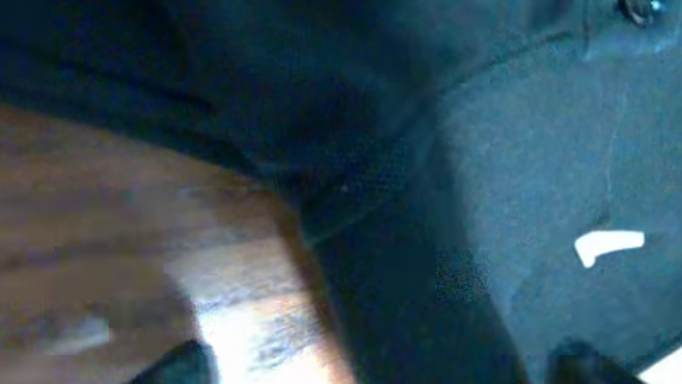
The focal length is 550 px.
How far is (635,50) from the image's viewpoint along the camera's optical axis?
0.458ft

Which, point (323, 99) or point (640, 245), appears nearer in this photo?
point (323, 99)

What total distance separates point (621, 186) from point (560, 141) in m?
0.034

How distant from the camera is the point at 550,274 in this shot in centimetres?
15.0

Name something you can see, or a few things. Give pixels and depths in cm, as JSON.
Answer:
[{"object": "black collar", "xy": [434, 342], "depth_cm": 10.5}]

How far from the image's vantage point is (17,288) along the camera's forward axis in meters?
0.087

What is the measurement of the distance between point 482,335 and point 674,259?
107 millimetres

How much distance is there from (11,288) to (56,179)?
0.057 feet

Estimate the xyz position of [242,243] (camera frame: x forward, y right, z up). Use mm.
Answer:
(104, -18, -9)

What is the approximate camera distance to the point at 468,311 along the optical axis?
0.107 m

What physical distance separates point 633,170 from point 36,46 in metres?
0.151

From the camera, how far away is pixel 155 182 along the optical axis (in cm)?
9.4

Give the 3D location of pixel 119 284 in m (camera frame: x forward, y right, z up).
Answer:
(0.094, -0.036, -0.015)

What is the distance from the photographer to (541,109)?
129mm

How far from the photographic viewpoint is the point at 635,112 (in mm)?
153

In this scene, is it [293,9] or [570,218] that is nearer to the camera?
[293,9]

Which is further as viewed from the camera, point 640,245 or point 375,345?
point 640,245

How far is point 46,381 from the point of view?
0.092 m
